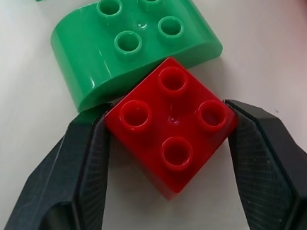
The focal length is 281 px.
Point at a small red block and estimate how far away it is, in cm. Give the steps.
Location: (172, 123)
Endpoints: (133, 88), (206, 161)
Size in pixels = √((206 - 133)² + (161 - 88)²) = 103 px
Physical size ≈ 3.1 cm
Depth = focal length × physical size / size in pixels = 281 × 3.1 / 103 = 8.5 cm
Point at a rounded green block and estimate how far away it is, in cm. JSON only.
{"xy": [134, 42], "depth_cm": 9.3}
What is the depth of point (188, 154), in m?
0.080
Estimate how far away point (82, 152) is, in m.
0.069
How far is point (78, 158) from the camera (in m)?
0.067
